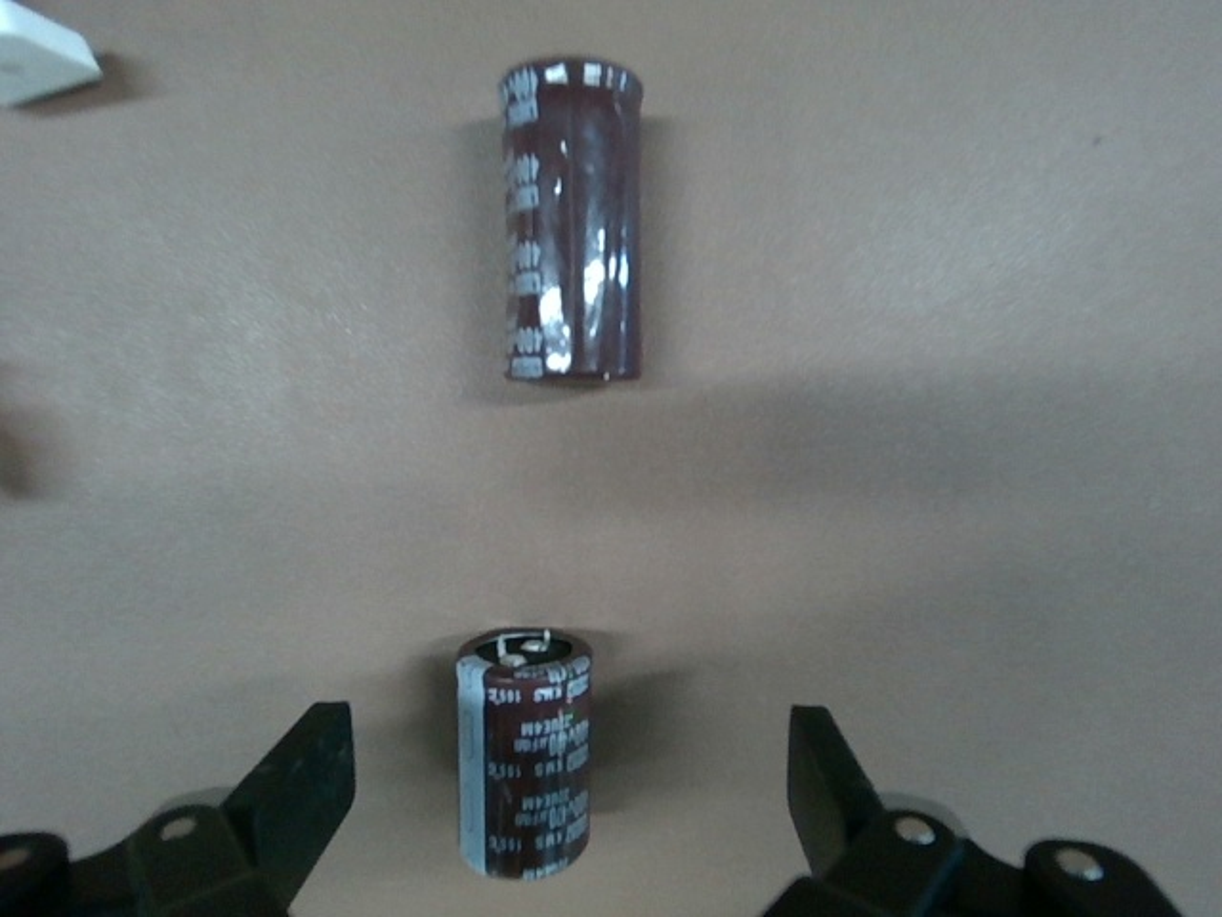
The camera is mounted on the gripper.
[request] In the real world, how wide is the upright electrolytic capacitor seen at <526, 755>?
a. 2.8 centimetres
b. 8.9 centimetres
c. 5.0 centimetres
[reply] a. 2.8 centimetres
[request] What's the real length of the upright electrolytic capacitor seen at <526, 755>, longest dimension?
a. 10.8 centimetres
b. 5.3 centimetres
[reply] b. 5.3 centimetres
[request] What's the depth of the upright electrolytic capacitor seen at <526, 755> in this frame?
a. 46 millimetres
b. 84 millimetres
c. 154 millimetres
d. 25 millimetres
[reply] c. 154 millimetres
